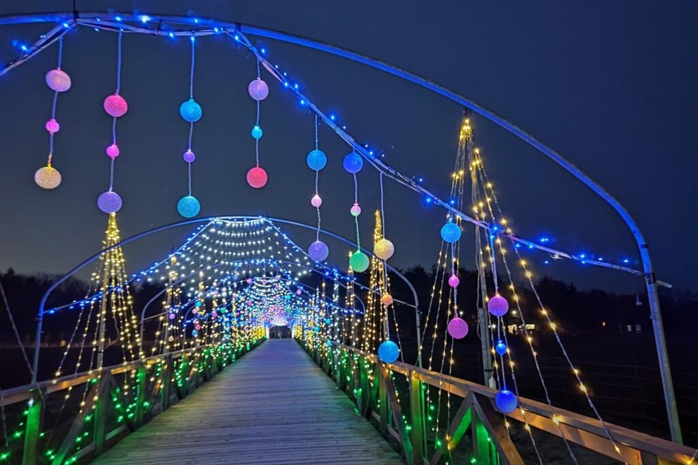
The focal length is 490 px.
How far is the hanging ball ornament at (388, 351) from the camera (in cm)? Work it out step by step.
Endpoints: (388, 340), (388, 363)
True size ≈ 20.5 cm
Size in pixels = 363 - 340 = 23 px
Depth = focal length × true size / size in pixels = 490 × 20.5 / 23 = 436.7 cm
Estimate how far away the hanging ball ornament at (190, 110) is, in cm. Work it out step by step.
Endpoints: (192, 98), (192, 123)
True size ≈ 16.3 cm
Size in pixels = 123 - 98 = 25 px
Depth = focal length × true size / size in pixels = 490 × 16.3 / 25 = 319.5 cm
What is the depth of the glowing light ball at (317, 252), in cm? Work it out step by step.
Endpoints: (318, 240), (318, 262)
True size ≈ 18.3 cm
Size in pixels = 262 - 240 = 22 px
Depth = focal length × true size / size in pixels = 490 × 18.3 / 22 = 407.6 cm
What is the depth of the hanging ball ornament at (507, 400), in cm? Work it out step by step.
Endpoints: (505, 389), (505, 414)
True size ≈ 13.5 cm
Size in pixels = 414 - 389 = 25 px
Depth = focal length × true size / size in pixels = 490 × 13.5 / 25 = 264.6 cm
